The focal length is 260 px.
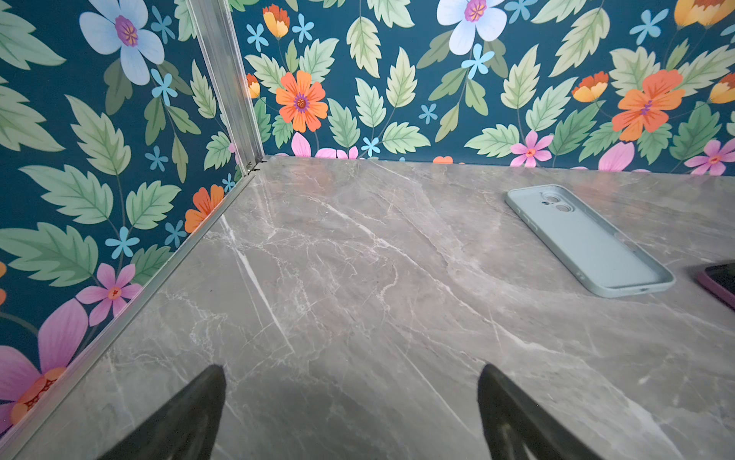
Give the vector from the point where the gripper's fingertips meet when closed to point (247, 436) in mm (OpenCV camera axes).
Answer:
(-66, 70, 68)

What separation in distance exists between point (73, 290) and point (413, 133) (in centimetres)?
46.3

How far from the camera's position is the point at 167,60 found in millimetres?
326

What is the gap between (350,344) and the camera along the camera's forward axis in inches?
8.01

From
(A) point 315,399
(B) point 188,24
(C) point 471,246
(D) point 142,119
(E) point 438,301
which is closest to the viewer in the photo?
(A) point 315,399

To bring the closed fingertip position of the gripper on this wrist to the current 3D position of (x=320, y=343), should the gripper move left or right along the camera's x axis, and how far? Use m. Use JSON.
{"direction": "left", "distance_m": 0.026}

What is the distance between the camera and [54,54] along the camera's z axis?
0.221 metres

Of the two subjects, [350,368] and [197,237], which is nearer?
[350,368]

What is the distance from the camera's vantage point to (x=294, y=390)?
7.13 inches

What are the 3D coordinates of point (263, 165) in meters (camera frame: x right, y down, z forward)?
(-0.156, -0.108, 0.443)

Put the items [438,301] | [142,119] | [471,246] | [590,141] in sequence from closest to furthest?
[438,301] → [471,246] → [142,119] → [590,141]

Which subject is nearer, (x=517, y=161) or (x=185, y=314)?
(x=185, y=314)

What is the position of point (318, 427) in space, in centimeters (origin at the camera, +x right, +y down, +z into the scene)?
(-2.2, 11.8, 16.5)

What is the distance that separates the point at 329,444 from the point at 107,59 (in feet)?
1.275

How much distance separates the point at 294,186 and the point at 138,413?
0.929ft

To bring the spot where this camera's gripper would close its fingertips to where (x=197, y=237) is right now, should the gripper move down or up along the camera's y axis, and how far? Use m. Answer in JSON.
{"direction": "up", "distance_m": 0.046}

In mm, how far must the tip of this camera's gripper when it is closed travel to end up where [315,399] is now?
103

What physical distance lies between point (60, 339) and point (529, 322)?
42.7 centimetres

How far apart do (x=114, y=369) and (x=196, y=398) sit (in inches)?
7.44

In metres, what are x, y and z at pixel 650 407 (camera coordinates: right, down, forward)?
(0.194, 0.106, 0.166)

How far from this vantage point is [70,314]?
248 millimetres

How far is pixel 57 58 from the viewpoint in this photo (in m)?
0.224

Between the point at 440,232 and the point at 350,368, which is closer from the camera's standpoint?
the point at 350,368

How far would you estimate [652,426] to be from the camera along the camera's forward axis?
0.521ft

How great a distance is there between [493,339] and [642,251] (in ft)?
0.663

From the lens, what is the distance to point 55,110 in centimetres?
22.4

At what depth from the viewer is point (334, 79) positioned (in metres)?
0.398
